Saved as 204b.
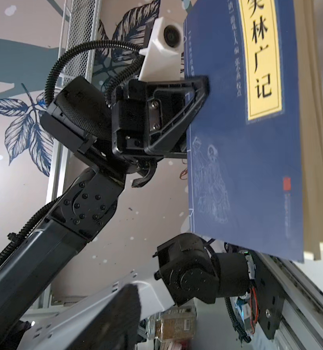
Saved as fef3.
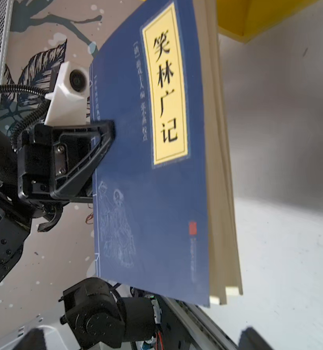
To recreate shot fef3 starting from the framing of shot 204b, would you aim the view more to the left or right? right
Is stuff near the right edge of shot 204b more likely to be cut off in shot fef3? no
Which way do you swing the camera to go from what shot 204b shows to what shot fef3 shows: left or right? right
